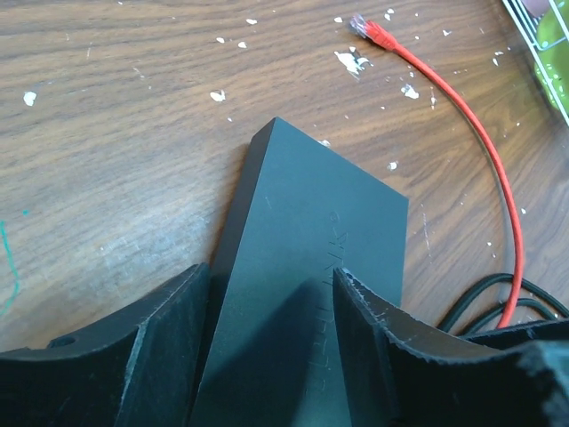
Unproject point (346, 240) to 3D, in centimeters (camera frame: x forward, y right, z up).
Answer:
(17.3, 2.8, -1.2)

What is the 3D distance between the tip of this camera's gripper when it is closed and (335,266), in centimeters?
3.5

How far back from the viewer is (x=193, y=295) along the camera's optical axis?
0.119 meters

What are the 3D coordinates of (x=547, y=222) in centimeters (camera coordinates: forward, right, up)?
(36.3, 27.2, -0.7)

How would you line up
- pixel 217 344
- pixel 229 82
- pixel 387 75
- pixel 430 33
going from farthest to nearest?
pixel 430 33
pixel 387 75
pixel 229 82
pixel 217 344

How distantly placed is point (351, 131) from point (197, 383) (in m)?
0.180

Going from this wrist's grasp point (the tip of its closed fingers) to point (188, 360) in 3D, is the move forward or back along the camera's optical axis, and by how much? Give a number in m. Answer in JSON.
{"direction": "back", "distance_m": 0.035}

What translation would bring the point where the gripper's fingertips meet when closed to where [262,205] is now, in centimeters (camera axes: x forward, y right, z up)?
(0.4, -0.4, 2.9)

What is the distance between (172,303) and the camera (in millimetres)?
99

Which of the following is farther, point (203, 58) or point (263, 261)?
point (203, 58)

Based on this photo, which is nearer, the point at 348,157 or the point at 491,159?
the point at 348,157

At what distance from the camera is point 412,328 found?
3.24 inches

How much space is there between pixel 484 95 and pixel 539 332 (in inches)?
11.37

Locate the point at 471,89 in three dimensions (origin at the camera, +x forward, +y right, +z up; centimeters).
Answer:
(34.4, 18.2, 12.7)

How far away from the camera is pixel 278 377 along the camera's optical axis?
0.136 metres

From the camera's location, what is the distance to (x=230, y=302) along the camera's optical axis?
13.3cm

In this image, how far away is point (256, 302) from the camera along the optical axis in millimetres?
138

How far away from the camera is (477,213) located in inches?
11.64

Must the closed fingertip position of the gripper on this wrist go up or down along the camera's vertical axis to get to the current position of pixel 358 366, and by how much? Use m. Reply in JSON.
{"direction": "down", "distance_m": 0.017}

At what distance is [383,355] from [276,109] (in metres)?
0.166

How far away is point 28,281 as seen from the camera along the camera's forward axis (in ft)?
0.415

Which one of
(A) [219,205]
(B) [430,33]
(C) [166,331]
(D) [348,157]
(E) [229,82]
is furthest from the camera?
(B) [430,33]

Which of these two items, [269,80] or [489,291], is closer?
[269,80]

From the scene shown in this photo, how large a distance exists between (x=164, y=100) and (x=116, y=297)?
96 millimetres

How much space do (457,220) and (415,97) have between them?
0.107 m

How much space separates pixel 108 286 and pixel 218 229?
0.054 metres

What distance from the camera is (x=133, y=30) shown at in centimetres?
17.1
